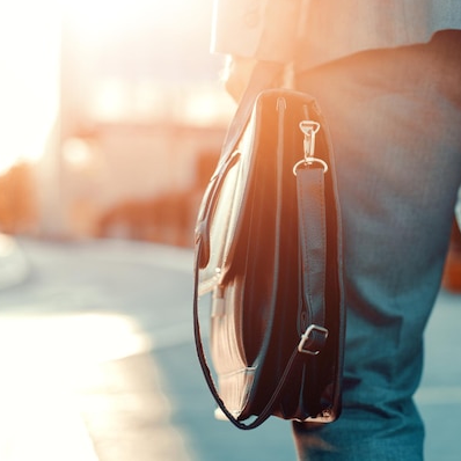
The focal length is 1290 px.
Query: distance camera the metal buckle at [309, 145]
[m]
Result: The metal buckle at [309, 145] sits about 1.219 meters away.
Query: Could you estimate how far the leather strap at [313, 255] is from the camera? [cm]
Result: The leather strap at [313, 255] sits about 120.8 centimeters away.
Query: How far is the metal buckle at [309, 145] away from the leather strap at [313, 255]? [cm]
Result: The distance is about 10.4 centimeters.
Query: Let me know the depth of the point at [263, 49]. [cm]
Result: Depth: 129.5 centimeters.
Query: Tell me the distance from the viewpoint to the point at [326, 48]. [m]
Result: Around 1.290 meters.
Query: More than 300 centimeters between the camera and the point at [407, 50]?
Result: no
